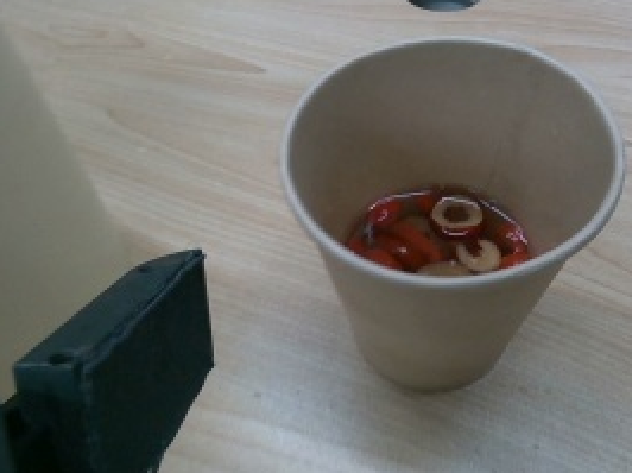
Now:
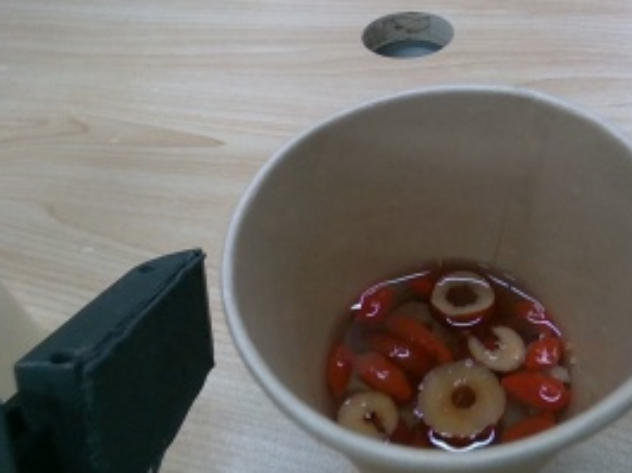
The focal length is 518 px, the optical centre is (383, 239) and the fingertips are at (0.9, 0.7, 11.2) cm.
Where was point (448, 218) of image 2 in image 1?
[452, 147]
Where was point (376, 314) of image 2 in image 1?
[385, 220]
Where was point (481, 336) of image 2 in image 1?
[467, 245]
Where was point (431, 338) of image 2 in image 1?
[427, 243]
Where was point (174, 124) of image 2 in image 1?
[221, 49]
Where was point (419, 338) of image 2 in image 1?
[417, 242]
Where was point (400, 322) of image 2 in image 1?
[404, 229]
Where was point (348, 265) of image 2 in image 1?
[369, 177]
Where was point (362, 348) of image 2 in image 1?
[371, 244]
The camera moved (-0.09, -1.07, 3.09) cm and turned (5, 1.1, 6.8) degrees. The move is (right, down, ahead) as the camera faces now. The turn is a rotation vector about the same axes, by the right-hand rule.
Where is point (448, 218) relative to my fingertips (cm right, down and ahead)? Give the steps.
Same point in image 1: (452, 147)
Lens distortion: small
Without the rotation = (452, 147) rotated by (-5, -1.1, -6.8) degrees = (433, 186)
Shift in y = 186 - 218 = -32 px
Pixels from centre = 186 - 239 = -53 px
Depth = (focal length · move down - pixels from centre · move ahead) / shift = (518 · (-1.07) - (-53) · 3.09) / (-32) = (-554.26 - (-163.77)) / (-32) = -390.49 / (-32) = 12.2 cm
Right of the camera = (x - centre x) · depth / focal length = (448 - 383) · 12.2 / 518 = 1.5 cm
Down from the camera = (y - centre y) · depth / focal length = (218 - 239) · 12.2 / 518 = -0.5 cm
Offset = (right, down, depth) - fingertips = (1.5, -0.5, 12.2) - (0.9, 0.7, 11.2) = (0.6, -1.2, 1.0) cm
If I closed now, would that point be between the fingertips? maybe
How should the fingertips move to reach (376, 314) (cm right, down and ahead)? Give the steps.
Same point in image 1: (385, 220)
Lens distortion: small
Without the rotation = (385, 220) rotated by (-5, -1.1, -6.8) degrees = (375, 266)
Shift in y = 266 - 314 = -48 px
Pixels from centre = 266 - 239 = 27 px
Depth = (focal length · move down - pixels from centre · move ahead) / shift = (518 · (-1.07) - 27 · 3.09) / (-48) = (-554.26 - 83.43) / (-48) = -637.69 / (-48) = 13.3 cm
Right of the camera = (x - centre x) · depth / focal length = (376 - 383) · 13.3 / 518 = -0.2 cm
Down from the camera = (y - centre y) · depth / focal length = (314 - 239) · 13.3 / 518 = 1.9 cm
Offset = (right, down, depth) - fingertips = (-0.2, 1.9, 13.3) - (0.9, 0.7, 11.2) = (-1.1, 1.2, 2.1) cm
If I closed now, would that point be between the fingertips? no
